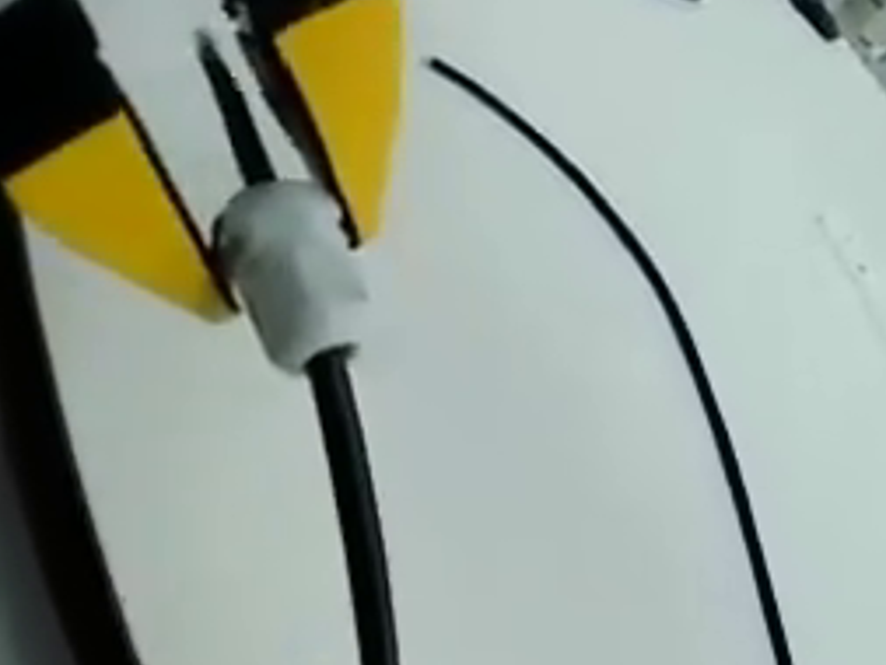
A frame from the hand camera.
width of the gland (inches)? Digits only.
Answer:
0.7
From the camera, how far is the gland (inches)? Digits only.
Answer:
4.2
